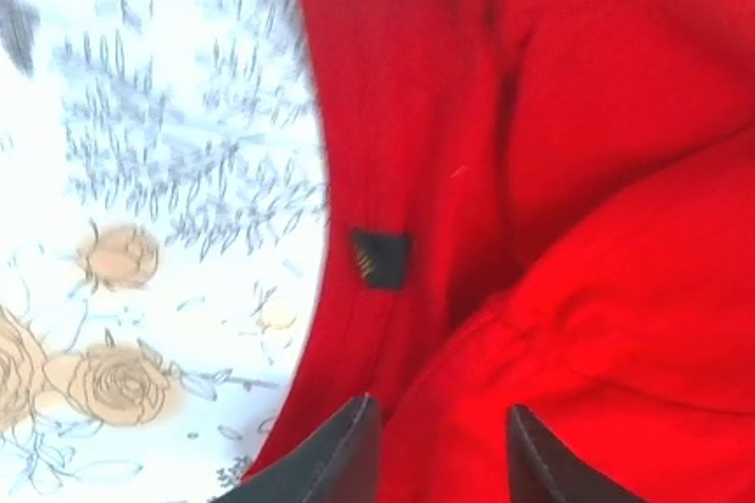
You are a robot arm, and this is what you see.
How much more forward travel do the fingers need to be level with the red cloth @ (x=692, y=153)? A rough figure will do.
Approx. 8 centimeters
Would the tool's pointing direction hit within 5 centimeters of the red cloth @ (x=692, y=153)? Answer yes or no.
No
